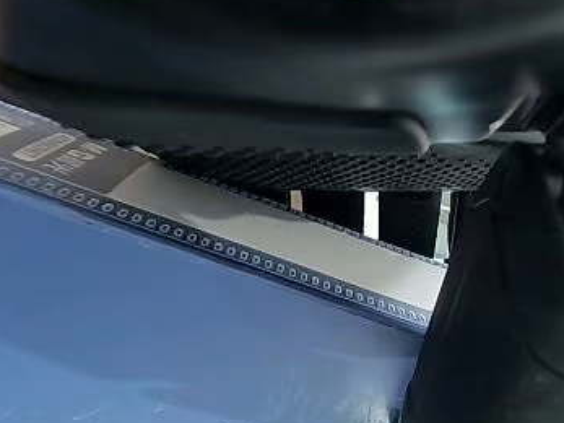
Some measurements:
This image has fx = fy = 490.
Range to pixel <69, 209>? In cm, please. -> 9.6 centimetres
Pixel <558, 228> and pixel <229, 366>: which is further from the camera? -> pixel <229, 366>
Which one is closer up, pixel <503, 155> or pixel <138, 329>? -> pixel <503, 155>
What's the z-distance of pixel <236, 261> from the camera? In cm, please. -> 9.5 centimetres
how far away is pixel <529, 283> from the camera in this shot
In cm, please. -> 5.8 centimetres
